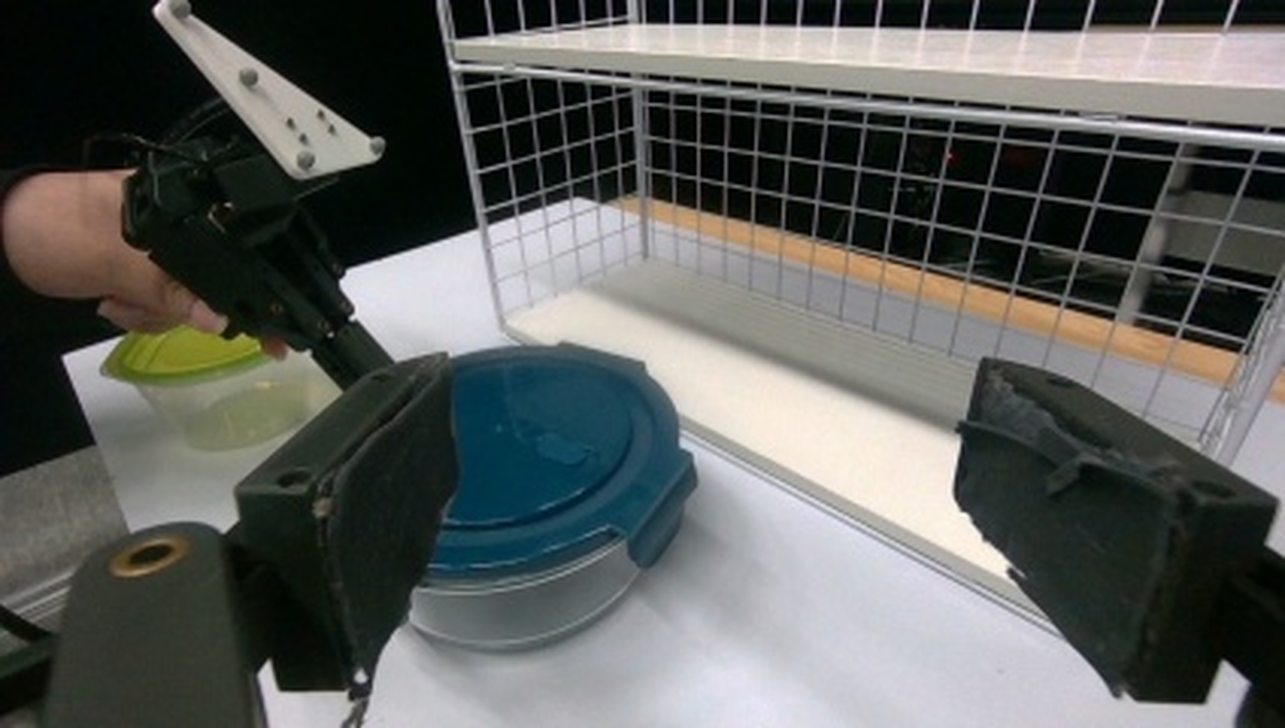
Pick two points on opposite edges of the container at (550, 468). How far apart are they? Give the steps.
Actual size: about 13.4 cm
Opposite edges: (535, 643), (587, 350)
Apparent size = sqrt((587 - 535)^2 + (643 - 350)^2) = 298 px
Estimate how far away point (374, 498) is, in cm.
7.2
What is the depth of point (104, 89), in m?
0.88
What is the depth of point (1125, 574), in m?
0.07
